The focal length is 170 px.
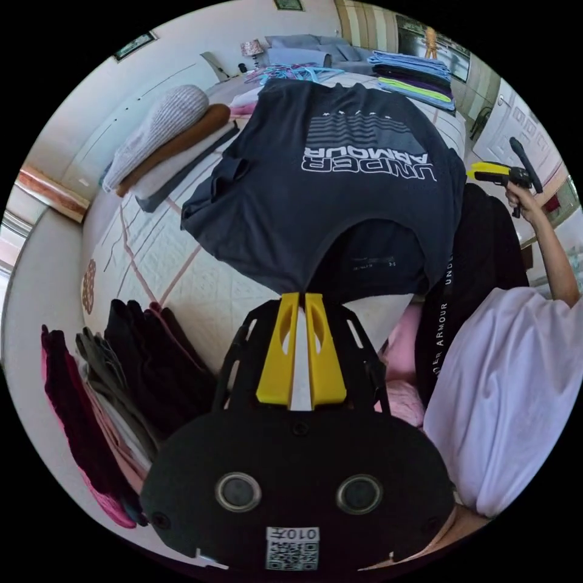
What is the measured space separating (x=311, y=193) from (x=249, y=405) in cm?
33.1

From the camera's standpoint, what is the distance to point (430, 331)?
336mm

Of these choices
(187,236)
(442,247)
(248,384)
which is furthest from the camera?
(187,236)

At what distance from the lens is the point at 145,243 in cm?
37.3

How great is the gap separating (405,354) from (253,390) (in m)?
0.53

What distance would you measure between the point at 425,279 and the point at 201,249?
0.46 meters

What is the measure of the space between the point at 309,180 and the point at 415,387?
570 mm

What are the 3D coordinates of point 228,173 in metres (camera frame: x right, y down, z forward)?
(-0.149, -0.282, 0.312)

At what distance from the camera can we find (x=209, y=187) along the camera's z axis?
29.9 centimetres

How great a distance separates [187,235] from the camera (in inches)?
13.36

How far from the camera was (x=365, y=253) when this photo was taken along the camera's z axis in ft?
0.84

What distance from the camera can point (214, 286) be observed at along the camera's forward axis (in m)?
0.30

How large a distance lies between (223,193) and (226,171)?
0.224ft

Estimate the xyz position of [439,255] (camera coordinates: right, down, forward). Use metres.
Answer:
(0.287, -0.082, 0.256)

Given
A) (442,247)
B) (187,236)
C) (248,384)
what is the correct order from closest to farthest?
(248,384) → (442,247) → (187,236)

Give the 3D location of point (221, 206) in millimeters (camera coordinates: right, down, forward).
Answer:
(-146, -184, 302)

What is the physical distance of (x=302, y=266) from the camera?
0.868ft

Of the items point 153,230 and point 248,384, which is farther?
point 153,230

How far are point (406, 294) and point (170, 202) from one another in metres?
0.65

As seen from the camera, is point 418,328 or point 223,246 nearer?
point 223,246

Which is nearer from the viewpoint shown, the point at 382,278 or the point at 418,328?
the point at 382,278

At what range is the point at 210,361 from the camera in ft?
0.92

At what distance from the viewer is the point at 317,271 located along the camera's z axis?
262mm
